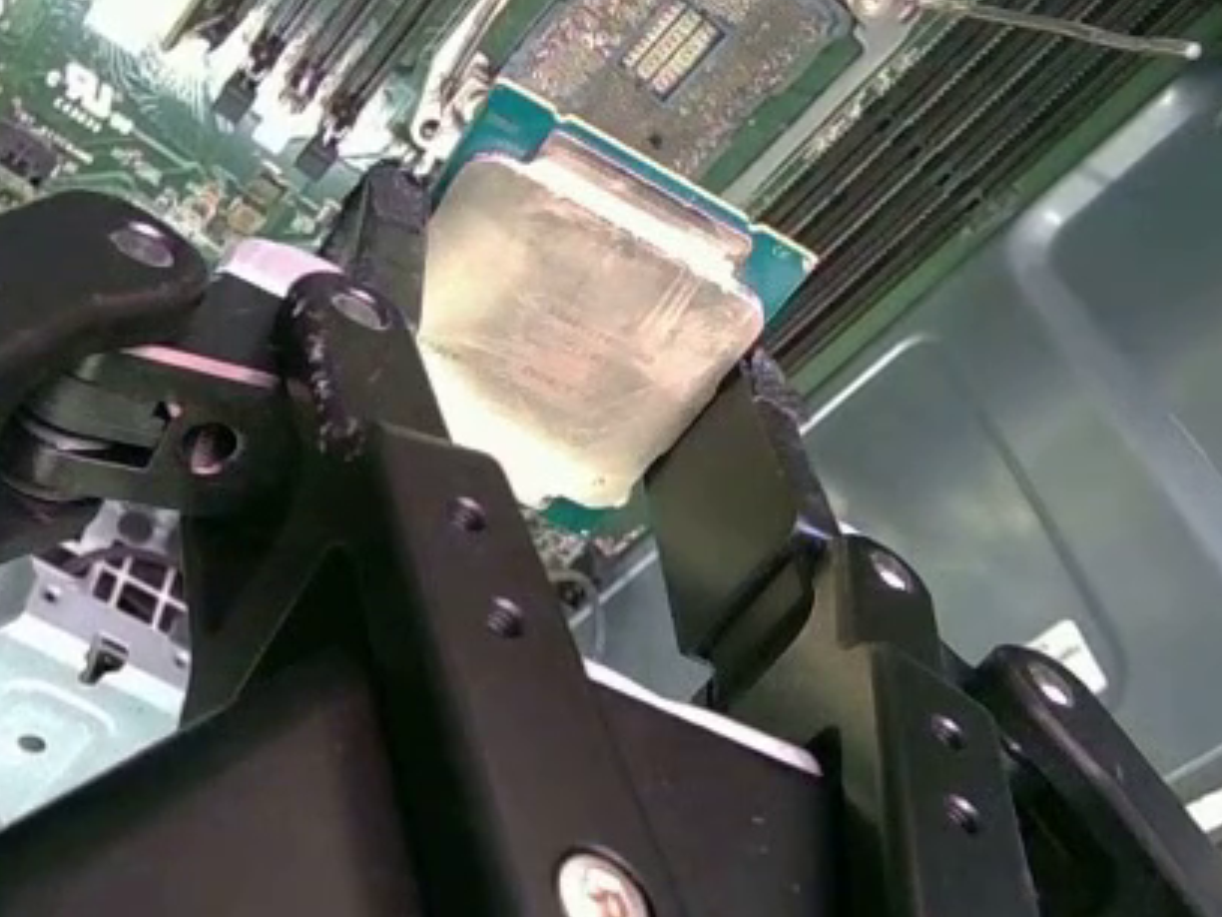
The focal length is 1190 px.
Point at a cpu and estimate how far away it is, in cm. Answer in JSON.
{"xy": [579, 322], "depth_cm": 14.6}
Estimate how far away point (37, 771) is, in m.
0.267
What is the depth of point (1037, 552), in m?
0.223
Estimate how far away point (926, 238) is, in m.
0.276
